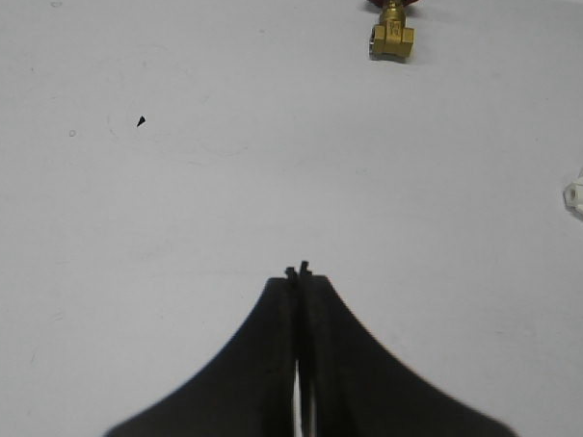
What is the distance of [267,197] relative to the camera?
1.149 feet

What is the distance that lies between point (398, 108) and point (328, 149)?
0.247 feet

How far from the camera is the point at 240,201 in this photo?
347mm

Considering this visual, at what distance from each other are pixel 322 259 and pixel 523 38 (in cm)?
30.0

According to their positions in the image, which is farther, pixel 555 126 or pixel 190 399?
pixel 555 126

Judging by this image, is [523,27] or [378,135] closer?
[378,135]

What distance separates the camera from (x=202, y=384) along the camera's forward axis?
7.5 centimetres

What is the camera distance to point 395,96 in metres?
0.400

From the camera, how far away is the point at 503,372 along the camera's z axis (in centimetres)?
30.8

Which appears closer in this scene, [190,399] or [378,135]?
[190,399]

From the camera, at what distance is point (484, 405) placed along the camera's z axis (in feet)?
0.980

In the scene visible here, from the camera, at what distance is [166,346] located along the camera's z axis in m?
0.300

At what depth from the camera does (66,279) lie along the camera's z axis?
0.313 meters

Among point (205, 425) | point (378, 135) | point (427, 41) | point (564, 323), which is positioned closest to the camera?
point (205, 425)

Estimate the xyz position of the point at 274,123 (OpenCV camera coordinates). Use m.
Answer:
(-0.014, -0.077, 0.379)

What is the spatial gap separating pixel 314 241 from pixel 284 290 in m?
0.223

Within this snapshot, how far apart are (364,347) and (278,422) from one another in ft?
0.078

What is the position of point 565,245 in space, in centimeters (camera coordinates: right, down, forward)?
(20.1, 2.0, 34.9)

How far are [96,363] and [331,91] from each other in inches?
10.57

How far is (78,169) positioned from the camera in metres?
0.348

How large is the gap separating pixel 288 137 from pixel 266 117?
0.026 m

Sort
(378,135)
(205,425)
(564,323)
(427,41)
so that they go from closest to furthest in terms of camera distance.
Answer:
1. (205,425)
2. (564,323)
3. (378,135)
4. (427,41)

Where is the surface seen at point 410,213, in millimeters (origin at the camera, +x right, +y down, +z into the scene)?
(88, -4, 352)
